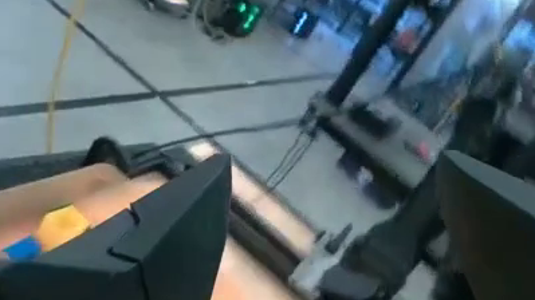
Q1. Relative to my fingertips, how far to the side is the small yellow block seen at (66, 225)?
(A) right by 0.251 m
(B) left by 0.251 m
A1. (B)

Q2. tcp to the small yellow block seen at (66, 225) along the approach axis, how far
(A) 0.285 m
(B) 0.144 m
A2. (A)

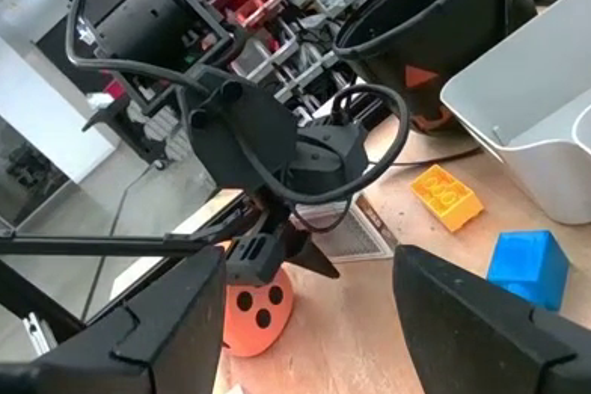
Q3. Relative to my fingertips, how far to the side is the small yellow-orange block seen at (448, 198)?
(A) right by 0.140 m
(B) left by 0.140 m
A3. (A)

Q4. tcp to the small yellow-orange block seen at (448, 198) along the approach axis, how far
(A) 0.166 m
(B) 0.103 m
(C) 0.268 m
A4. (C)

